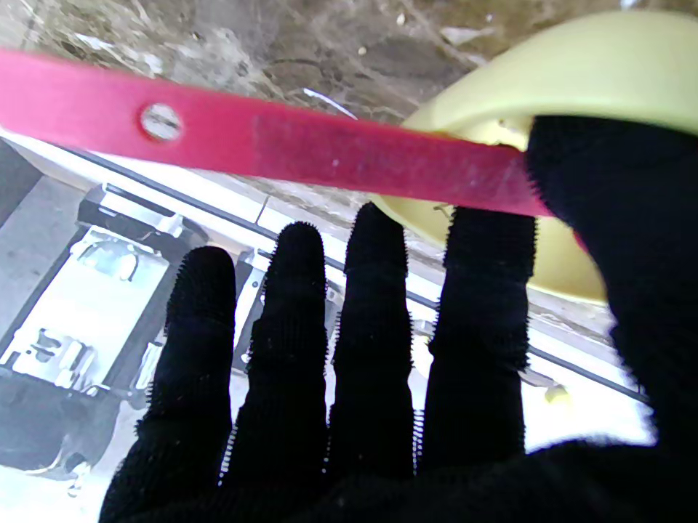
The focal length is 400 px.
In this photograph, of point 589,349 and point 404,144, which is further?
point 589,349

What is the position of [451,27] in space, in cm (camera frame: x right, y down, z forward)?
(2.5, -5.7, 9.5)

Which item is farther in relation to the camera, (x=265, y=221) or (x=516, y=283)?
(x=265, y=221)

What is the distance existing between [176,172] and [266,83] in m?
0.241

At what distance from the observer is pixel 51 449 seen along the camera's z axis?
29.2 centimetres

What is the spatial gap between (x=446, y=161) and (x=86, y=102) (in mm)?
72

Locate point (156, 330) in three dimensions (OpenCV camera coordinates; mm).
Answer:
(-158, 57, 334)

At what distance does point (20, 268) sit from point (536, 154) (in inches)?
15.45

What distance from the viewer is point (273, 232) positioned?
1.250 feet

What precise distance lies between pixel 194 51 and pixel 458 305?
0.455 feet

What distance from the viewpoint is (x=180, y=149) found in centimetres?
8.0

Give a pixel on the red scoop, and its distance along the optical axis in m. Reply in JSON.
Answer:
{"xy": [262, 148], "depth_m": 0.081}

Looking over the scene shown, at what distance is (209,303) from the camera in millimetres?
121

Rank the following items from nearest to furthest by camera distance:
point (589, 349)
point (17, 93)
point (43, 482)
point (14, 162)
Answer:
point (17, 93) < point (43, 482) < point (14, 162) < point (589, 349)

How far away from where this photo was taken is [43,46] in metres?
0.212

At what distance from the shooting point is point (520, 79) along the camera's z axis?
0.222 feet

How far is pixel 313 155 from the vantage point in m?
0.084

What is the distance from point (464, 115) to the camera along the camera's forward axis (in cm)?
8.1
